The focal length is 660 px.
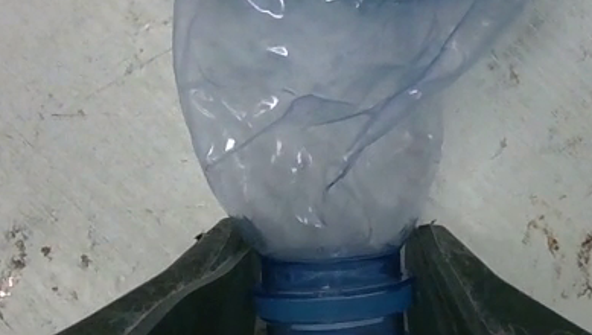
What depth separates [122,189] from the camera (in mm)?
158

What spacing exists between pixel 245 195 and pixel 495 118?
61 mm

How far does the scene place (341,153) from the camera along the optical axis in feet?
0.478

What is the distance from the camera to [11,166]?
0.529 feet

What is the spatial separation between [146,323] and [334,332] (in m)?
0.054

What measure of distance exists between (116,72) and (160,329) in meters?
0.092

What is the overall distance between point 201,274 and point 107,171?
6.0 cm

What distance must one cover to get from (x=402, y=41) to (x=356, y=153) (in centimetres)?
2.7

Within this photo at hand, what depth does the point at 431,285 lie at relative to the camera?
10.9 centimetres

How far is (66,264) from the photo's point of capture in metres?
0.157

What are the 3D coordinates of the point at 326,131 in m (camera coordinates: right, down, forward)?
(0.007, -0.008, 0.147)

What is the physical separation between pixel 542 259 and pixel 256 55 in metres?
0.081

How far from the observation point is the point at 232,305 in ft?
0.353

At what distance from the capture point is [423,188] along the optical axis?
0.150 metres

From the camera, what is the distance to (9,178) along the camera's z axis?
0.161 meters

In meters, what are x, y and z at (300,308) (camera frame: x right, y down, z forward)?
(0.001, 0.028, 0.132)

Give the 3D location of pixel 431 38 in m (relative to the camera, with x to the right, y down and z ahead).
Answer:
(0.031, -0.029, 0.149)

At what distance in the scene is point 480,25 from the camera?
0.497 ft
